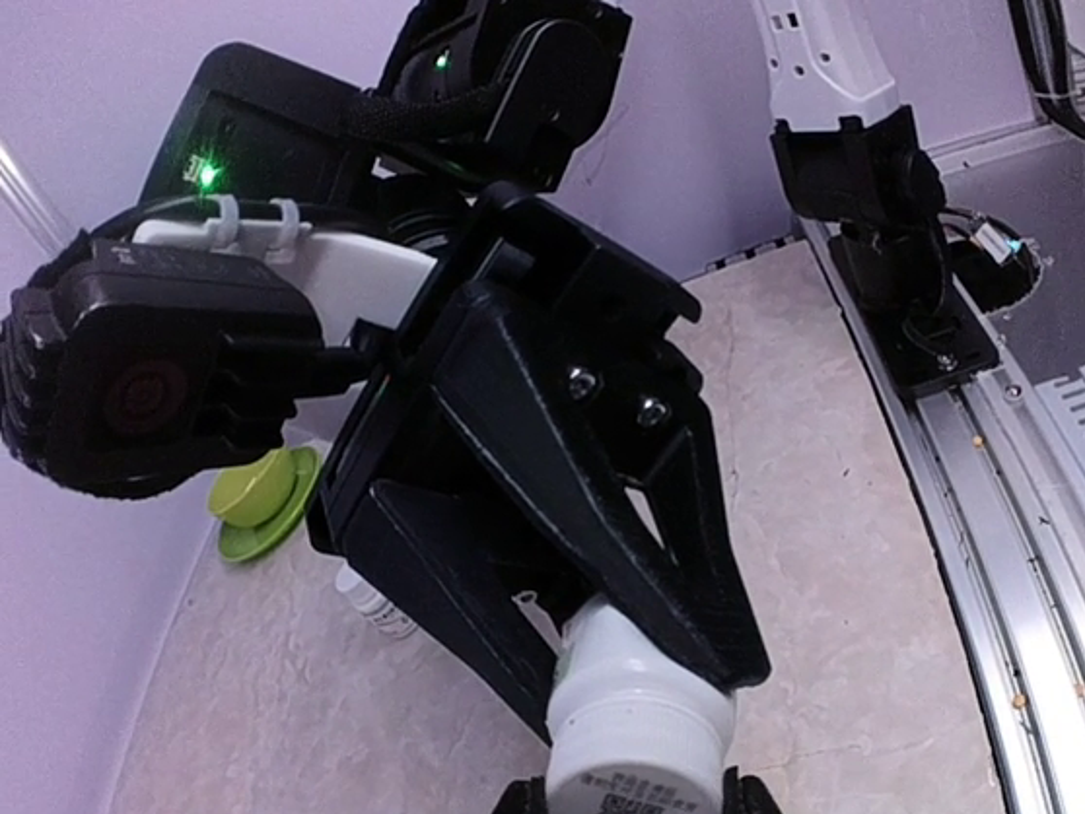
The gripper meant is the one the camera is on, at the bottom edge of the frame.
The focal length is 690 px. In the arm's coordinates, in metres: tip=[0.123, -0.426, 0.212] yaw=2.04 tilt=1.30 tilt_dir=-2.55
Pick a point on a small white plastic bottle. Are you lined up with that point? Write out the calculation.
Small white plastic bottle: at (636, 746)
Going straight down, the gripper lands at: (633, 806)
Error right in the picture ≈ 0.007 m
Error up in the picture ≈ 0.003 m
Picture right, in the arm's axes = (cos(yaw), sin(yaw)) = (cos(2.04), sin(2.04)) = (-0.452, 0.892)
Picture up, in the arm's axes = (-sin(yaw), cos(yaw)) = (-0.892, -0.452)
Move = error right * picture right + error up * picture up = 0.007 * (-0.452, 0.892) + 0.003 * (-0.892, -0.452) = (-0.006, 0.005) m
New position = tip + move = (0.123, -0.426) + (-0.006, 0.005) = (0.117, -0.421) m
Length of the move = sqrt((-0.006)^2 + 0.005^2) = 0.008 m
Lined up (within 0.02 m)? 0.008 < 0.02, so yes
